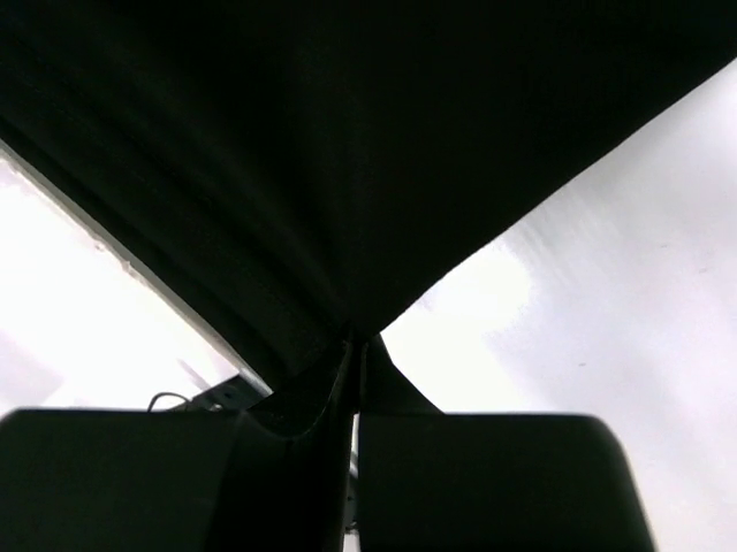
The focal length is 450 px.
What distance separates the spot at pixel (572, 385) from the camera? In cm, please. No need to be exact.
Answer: 27
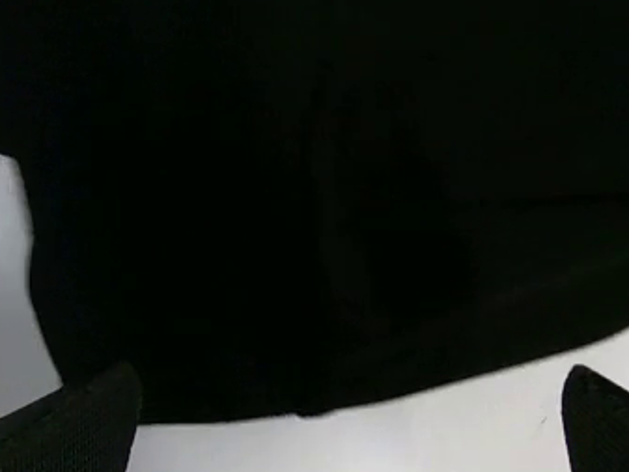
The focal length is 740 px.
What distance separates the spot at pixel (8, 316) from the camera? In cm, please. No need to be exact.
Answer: 22
